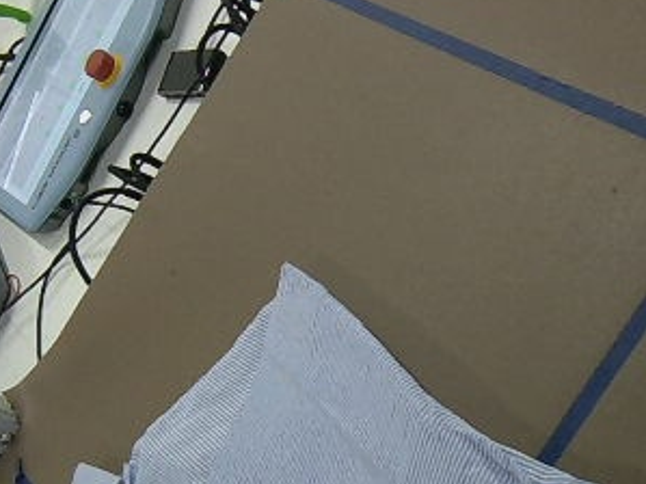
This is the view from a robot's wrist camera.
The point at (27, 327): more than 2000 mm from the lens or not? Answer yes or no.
no

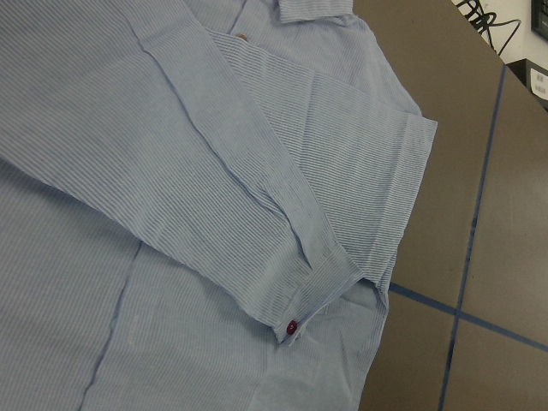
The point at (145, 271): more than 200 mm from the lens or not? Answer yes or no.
yes

